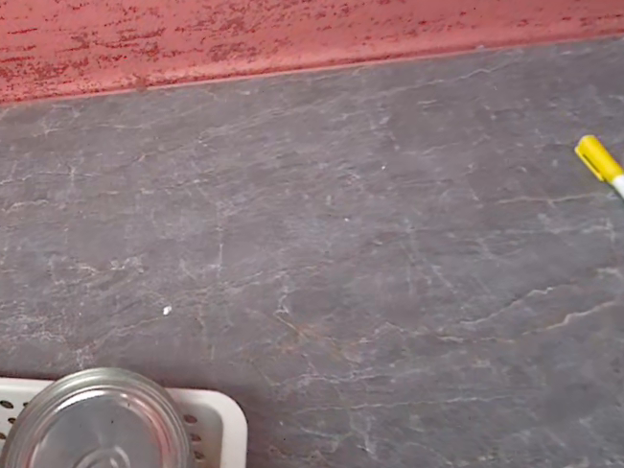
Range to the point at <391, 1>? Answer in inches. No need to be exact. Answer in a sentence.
The camera is 26in from the point at <391, 1>.
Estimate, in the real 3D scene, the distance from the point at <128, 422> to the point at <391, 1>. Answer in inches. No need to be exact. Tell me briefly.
About 20in apart.
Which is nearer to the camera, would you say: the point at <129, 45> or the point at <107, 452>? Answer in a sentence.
Pretty sure it's the point at <107, 452>.
